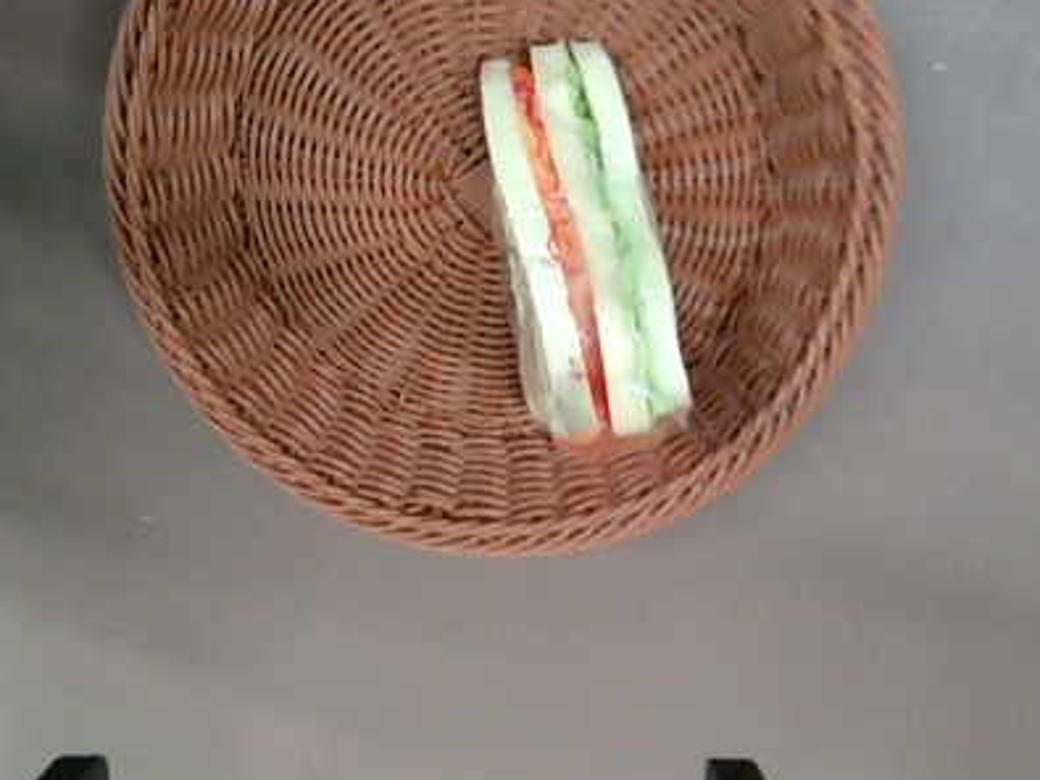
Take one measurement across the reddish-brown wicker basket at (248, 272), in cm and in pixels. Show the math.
Real span ≈ 29.3 cm
Opposite edges: (106, 177), (896, 177)
Span in the image = 896 − 106 = 790 px
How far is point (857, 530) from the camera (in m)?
0.480
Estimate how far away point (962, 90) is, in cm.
39.6
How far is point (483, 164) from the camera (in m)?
0.412
